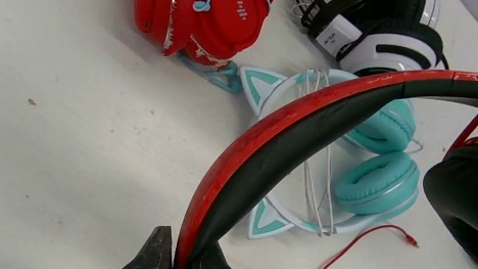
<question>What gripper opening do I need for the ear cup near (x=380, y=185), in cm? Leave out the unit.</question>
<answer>8.3</answer>
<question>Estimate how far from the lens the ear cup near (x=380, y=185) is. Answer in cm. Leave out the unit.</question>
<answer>40.8</answer>
